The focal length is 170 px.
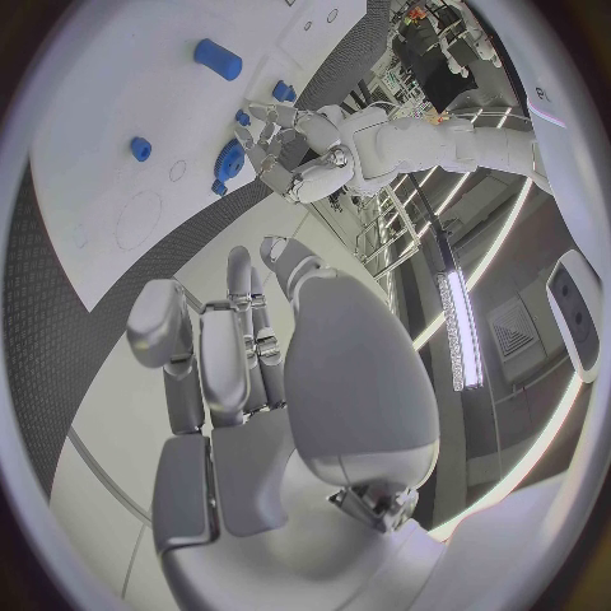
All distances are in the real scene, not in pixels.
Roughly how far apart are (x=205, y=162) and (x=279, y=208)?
1.041 m

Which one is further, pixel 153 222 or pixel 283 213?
pixel 283 213

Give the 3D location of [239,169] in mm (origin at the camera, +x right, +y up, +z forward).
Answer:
(-100, 180, 243)

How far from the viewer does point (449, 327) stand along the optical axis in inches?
18.69

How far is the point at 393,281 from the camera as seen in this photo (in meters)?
2.475

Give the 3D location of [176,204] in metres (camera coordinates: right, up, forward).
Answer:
(-0.171, 0.112, 0.186)

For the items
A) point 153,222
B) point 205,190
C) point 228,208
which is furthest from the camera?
point 228,208

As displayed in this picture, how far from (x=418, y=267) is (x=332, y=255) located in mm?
1938

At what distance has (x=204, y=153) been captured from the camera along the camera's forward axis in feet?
0.554

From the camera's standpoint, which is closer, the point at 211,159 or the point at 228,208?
the point at 211,159

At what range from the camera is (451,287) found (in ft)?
1.649

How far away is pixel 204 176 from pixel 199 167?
0.024m

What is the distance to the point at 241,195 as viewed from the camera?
0.395 meters

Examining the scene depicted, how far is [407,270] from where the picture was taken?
247.6cm

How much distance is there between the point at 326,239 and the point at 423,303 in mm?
1784

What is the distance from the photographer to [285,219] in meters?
1.157

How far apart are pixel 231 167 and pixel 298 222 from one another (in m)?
1.025

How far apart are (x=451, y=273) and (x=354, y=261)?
833mm

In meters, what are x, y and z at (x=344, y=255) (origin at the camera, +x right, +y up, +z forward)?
(0.346, 0.311, 1.293)

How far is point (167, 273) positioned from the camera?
0.279 meters

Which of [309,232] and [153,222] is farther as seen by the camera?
[309,232]

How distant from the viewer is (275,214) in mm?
1131

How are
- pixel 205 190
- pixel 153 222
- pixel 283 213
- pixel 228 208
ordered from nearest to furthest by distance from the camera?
pixel 153 222 < pixel 205 190 < pixel 228 208 < pixel 283 213
